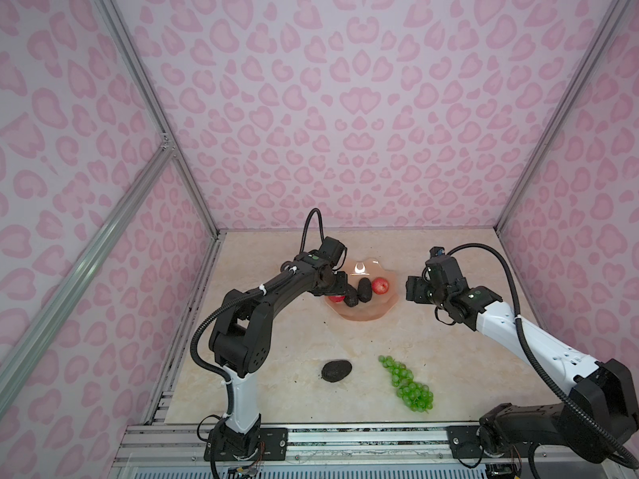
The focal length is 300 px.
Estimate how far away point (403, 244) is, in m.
1.186
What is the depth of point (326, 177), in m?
1.084
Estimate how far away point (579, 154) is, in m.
0.859
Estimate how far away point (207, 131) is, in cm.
95.3
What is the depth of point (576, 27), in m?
0.750
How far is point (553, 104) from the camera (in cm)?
88.9
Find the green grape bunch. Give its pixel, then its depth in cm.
(418, 396), 78.6 cm
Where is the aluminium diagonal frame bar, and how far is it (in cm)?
(41, 330), 52.8 cm
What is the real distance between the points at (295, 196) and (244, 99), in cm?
37.1
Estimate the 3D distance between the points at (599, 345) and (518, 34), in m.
0.849
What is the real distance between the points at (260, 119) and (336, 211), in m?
0.439
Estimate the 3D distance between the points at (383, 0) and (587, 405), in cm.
90.4
